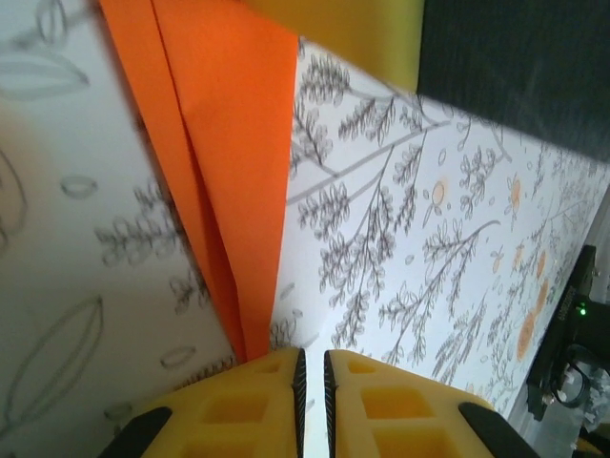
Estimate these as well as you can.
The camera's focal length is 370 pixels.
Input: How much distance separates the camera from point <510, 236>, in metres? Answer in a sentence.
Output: The range from the camera to point <510, 236> is 0.214m.
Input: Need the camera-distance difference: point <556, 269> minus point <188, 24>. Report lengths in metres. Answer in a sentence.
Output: Relative to the camera, point <556, 269> is deeper than point <188, 24> by 0.264m.
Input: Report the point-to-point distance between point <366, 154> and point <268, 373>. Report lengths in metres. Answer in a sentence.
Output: Point <366, 154> and point <268, 373> are 0.063m apart.
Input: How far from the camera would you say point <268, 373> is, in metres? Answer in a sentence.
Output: Point <268, 373> has a depth from the camera of 0.076m.
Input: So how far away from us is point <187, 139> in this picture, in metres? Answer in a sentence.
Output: From where the picture was taken, point <187, 139> is about 0.066m away.
